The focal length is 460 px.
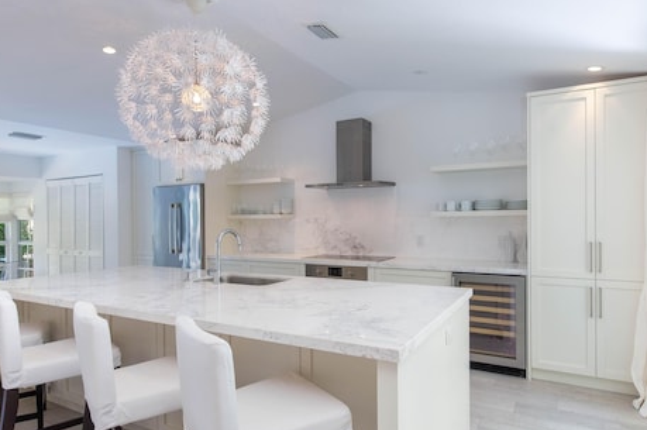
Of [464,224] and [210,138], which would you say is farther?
[464,224]

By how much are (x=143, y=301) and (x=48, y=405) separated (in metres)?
1.73

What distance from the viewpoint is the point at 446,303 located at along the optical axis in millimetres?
2201

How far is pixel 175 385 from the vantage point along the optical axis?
1930mm

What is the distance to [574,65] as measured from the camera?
3.36m

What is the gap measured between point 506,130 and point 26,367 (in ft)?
13.5

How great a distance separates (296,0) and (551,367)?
3.26 m

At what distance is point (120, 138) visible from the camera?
603 cm

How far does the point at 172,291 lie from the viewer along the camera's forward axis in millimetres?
2627

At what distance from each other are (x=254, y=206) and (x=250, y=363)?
3696 millimetres

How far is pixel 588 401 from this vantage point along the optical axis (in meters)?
3.26

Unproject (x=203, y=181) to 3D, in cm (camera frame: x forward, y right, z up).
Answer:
(607, -156, 44)

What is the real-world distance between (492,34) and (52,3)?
8.74ft

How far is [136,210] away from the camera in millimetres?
6958

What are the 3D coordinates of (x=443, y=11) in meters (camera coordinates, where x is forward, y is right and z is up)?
(2.67, 0.68, 1.15)

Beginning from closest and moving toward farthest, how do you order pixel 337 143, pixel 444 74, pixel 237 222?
pixel 444 74 < pixel 337 143 < pixel 237 222

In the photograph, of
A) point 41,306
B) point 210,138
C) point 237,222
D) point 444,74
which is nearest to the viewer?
point 210,138

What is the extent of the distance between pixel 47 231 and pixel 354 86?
19.6 feet

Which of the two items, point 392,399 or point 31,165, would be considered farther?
point 31,165

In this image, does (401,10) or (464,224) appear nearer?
(401,10)

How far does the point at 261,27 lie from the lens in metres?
3.27

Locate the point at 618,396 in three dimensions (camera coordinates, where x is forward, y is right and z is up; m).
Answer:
(3.34, 2.16, -1.34)

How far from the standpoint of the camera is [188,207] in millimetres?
5950
